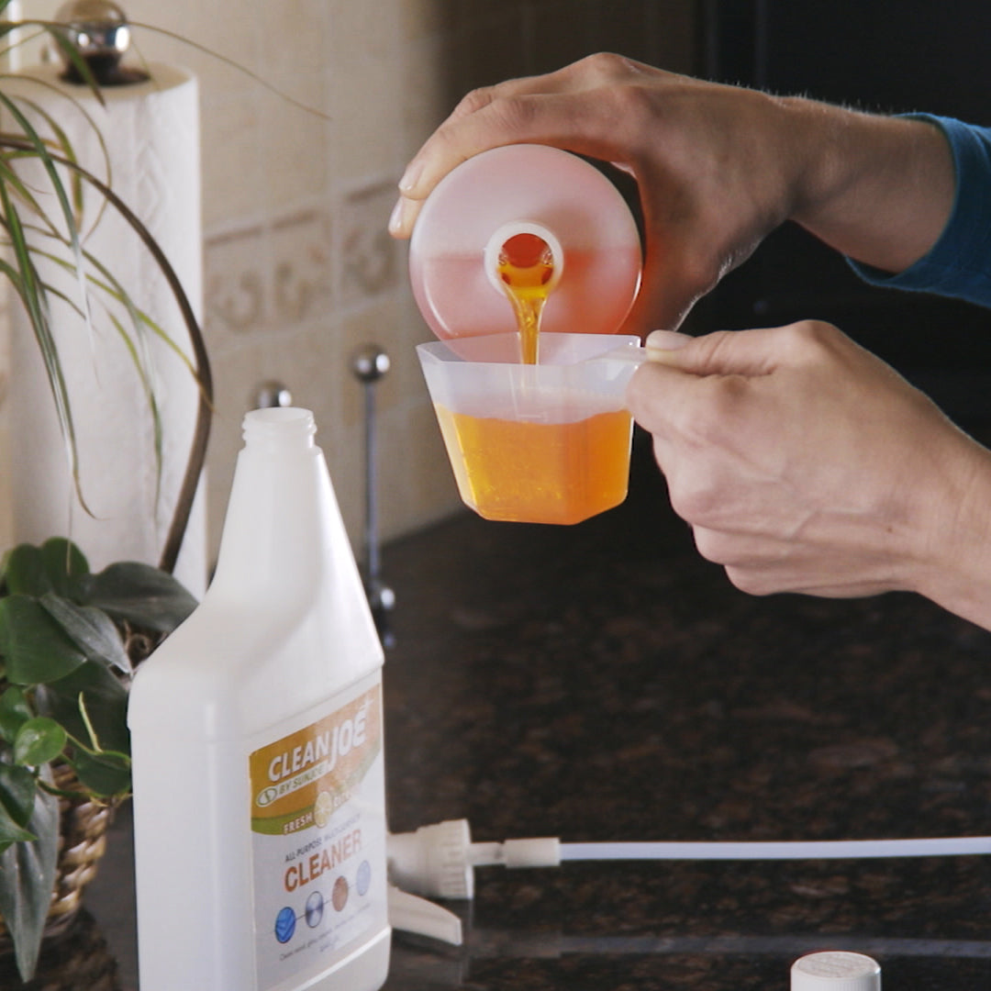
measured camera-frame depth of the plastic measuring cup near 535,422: 90.4 cm
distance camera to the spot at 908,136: 113.0 cm
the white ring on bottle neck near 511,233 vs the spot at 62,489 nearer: the white ring on bottle neck near 511,233
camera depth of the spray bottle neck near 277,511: 91.3 cm
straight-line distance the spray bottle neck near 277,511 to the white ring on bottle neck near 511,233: 13.3 cm
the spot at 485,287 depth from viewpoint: 91.8 cm
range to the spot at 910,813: 113.9 cm
